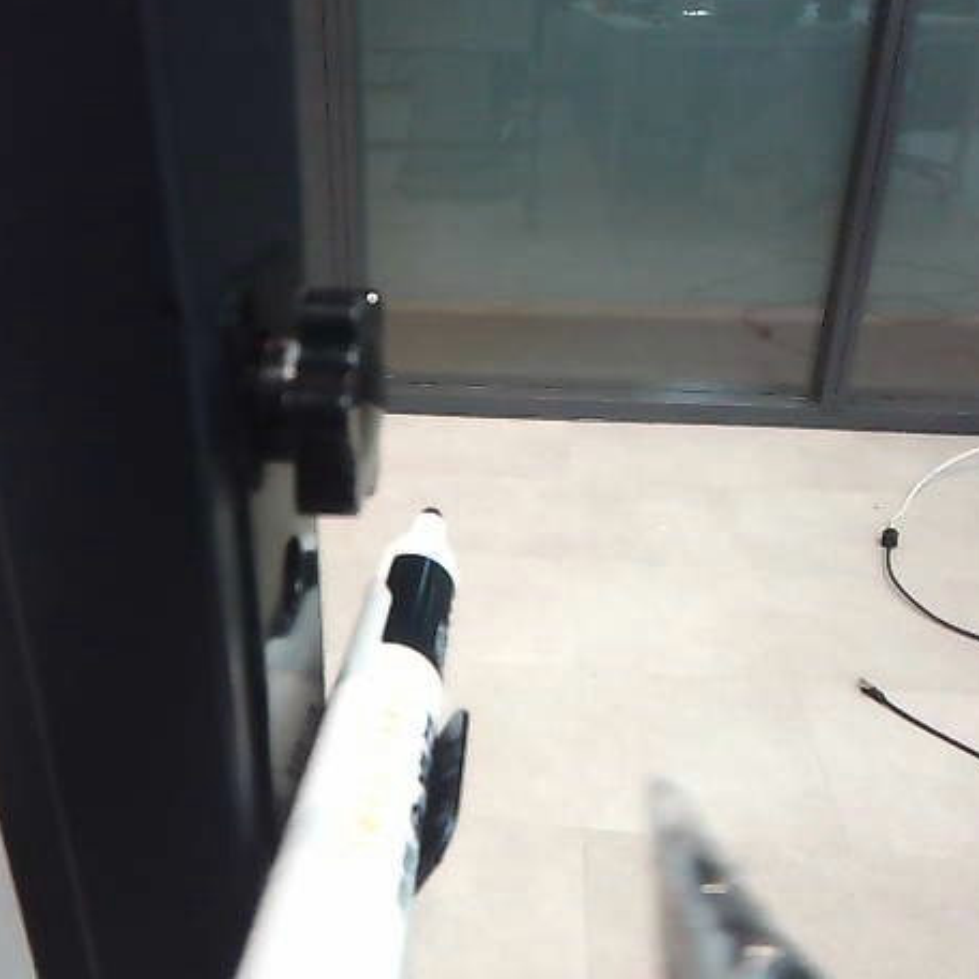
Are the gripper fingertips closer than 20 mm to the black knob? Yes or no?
no
